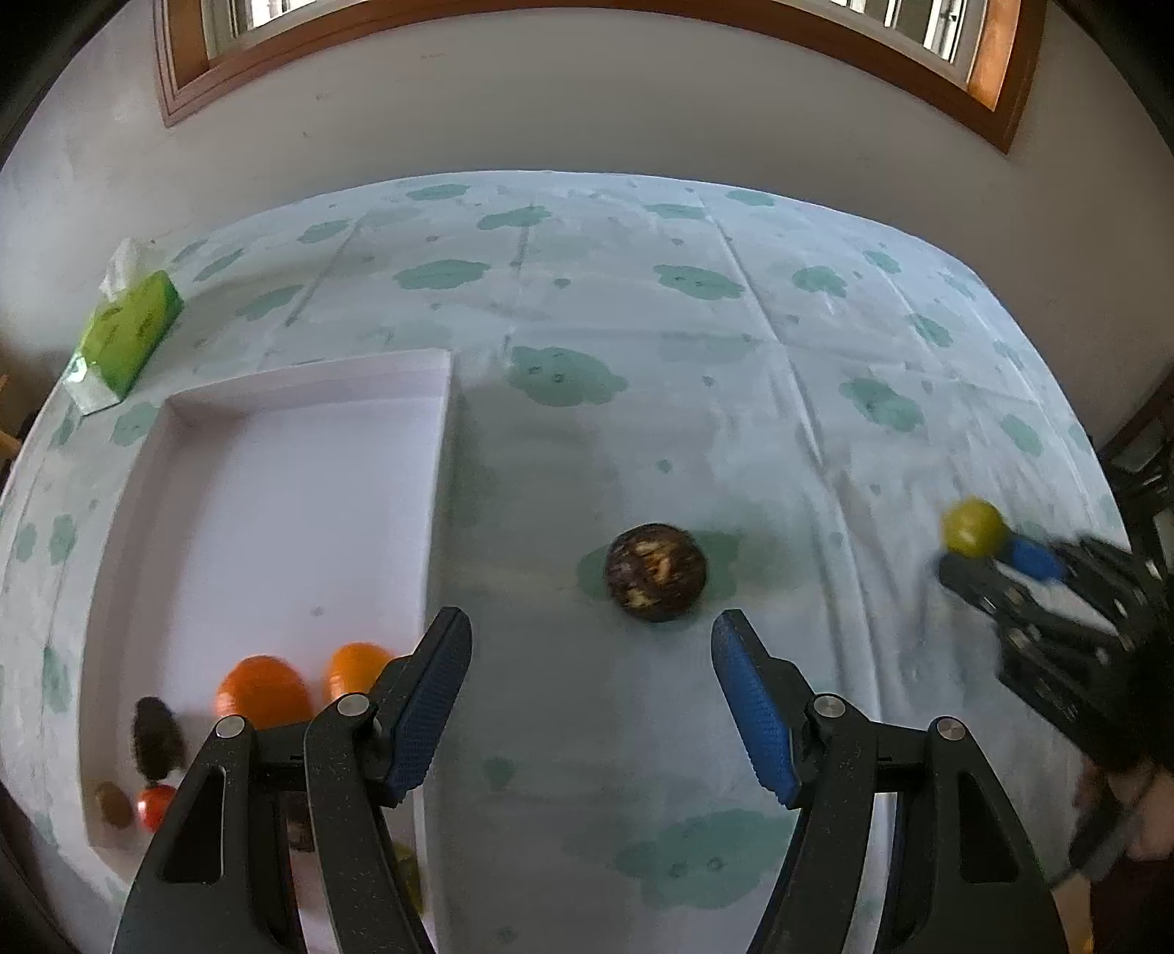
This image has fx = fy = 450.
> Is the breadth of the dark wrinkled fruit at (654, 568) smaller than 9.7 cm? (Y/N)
Y.
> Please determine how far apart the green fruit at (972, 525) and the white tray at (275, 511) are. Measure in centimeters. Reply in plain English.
Around 32.9 cm, point to point.
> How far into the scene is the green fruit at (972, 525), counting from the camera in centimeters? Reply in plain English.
Roughly 14.6 cm from the viewpoint.
